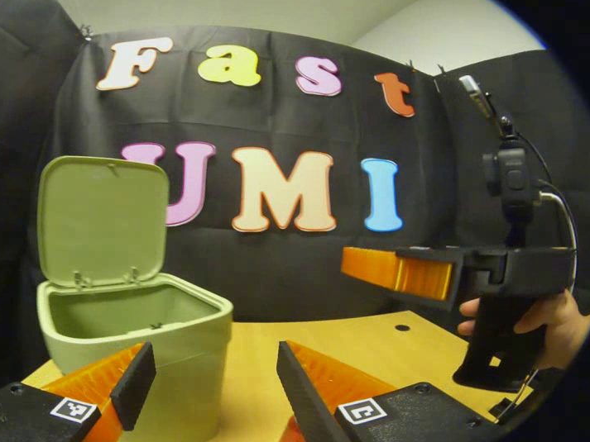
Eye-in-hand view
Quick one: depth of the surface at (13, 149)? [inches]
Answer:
14.4
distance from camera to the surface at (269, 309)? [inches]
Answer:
31.3
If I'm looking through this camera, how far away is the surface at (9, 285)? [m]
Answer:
0.372
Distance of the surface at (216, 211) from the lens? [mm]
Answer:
733
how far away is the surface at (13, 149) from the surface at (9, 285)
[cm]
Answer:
46.0
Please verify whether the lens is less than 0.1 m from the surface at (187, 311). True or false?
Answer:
False
